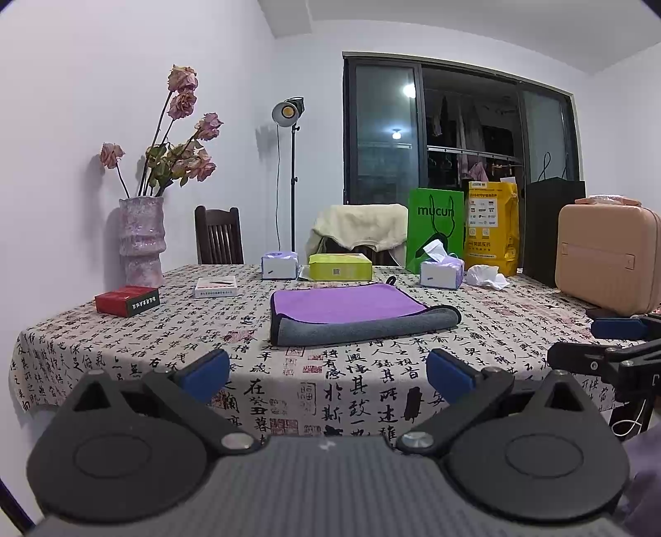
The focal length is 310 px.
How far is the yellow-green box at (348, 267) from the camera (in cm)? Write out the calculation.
True span ≈ 17.3 cm
Endpoints: (308, 267), (372, 267)
Span in pixels = 372 − 308 = 64 px
Distance from the camera = focal length × true span ÷ span in pixels = 310 × 17.3 ÷ 64 = 83.8 cm
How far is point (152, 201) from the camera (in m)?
0.66
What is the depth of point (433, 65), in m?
2.13
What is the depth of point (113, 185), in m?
0.65
